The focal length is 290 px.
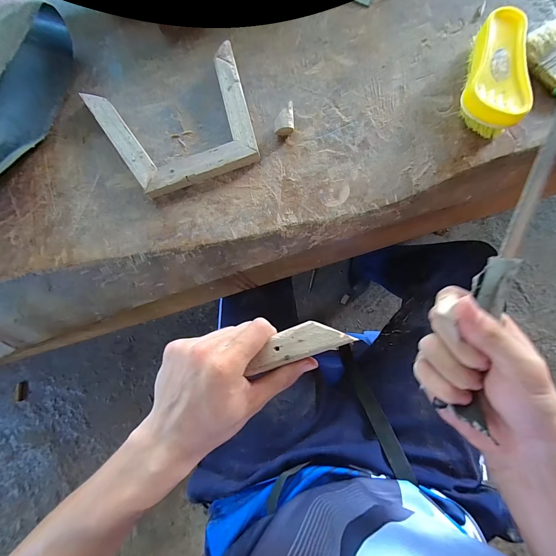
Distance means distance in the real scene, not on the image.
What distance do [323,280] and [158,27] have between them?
78.4 centimetres

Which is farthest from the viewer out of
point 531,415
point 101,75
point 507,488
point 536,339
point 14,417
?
point 14,417

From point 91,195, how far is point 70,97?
0.488 ft

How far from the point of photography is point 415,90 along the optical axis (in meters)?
0.351

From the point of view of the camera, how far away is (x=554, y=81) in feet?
1.074

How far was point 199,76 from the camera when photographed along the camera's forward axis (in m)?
0.383

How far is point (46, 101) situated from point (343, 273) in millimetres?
849

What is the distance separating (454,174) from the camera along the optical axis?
333 millimetres

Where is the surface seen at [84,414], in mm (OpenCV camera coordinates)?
(-704, 496, 1070)

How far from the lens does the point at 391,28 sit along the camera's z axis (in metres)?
0.367

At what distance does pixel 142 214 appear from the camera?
0.360m

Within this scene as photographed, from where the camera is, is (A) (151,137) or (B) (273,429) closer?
(A) (151,137)

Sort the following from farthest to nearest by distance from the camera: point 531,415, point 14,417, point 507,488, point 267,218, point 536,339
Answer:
point 14,417 > point 536,339 > point 267,218 > point 507,488 > point 531,415

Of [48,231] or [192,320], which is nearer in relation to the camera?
[48,231]

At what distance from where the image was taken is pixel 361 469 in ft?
1.251

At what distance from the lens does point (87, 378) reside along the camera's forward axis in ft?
3.552

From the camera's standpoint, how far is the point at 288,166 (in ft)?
1.154

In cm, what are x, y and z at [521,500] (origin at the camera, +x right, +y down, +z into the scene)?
(18.9, 17.3, 22.8)

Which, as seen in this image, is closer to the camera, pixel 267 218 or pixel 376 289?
pixel 267 218

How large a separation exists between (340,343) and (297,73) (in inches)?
13.49

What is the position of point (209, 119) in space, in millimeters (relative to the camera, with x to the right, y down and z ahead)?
(-86, -200, 371)

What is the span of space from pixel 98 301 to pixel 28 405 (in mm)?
1054

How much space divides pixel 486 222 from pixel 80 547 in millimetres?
1240
